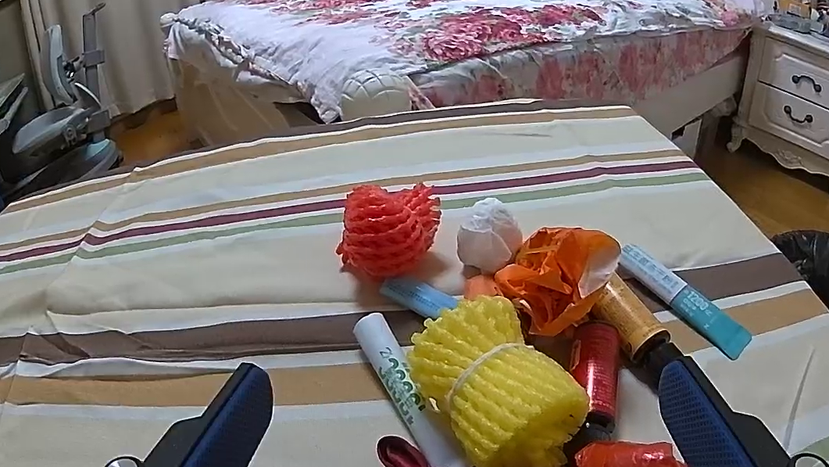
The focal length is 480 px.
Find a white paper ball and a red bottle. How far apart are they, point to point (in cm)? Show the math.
White paper ball: pixel (491, 233), depth ≈ 25.7 cm
Red bottle: pixel (596, 370), depth ≈ 20.2 cm
Difference in the image plane ≈ 7.5 cm
Depth difference = 25.7 - 20.2 = 5.5 cm
Straight-line distance = √(difference in the image plane² + depth difference²) = √(7.5² + 5.5²) = 9.3 cm
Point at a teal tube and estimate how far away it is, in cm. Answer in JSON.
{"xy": [688, 307], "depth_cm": 24.3}
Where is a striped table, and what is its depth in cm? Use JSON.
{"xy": [145, 272], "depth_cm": 29.0}
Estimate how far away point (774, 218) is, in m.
1.373
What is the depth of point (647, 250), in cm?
29.3
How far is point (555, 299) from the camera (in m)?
0.216
